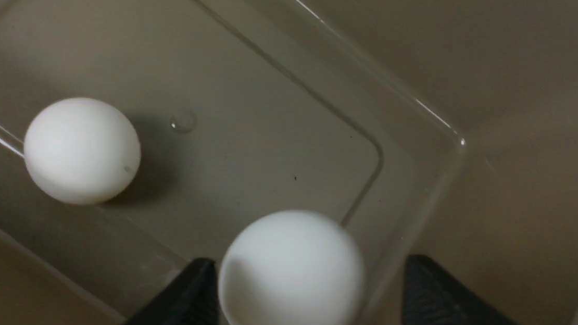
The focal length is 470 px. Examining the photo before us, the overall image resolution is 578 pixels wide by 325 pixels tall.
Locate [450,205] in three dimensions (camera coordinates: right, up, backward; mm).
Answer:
(78, -21, -227)

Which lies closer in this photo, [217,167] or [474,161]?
[217,167]

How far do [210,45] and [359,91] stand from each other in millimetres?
75

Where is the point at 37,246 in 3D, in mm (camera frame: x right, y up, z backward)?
(-100, -34, -190)

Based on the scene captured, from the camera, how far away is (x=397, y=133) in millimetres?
237

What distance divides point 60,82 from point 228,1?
84mm

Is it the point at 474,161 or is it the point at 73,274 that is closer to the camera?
the point at 73,274

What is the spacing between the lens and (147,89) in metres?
0.21

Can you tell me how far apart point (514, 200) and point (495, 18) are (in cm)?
7.4

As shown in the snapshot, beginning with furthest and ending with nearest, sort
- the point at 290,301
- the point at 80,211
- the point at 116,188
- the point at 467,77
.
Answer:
1. the point at 467,77
2. the point at 80,211
3. the point at 116,188
4. the point at 290,301

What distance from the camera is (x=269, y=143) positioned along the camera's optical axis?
220 millimetres

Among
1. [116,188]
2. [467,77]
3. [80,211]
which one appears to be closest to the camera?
[116,188]

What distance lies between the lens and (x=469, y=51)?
0.20 meters

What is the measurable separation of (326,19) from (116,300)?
6.36 inches

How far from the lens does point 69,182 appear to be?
164mm

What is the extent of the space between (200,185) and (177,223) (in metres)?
0.02

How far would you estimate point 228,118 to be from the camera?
0.22 meters

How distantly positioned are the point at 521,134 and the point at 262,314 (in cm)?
15.2

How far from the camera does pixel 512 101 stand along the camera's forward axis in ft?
0.69

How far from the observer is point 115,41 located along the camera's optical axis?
0.696 ft

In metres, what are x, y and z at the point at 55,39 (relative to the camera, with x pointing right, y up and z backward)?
(-0.100, 0.053, -0.206)

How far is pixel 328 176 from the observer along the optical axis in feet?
0.73
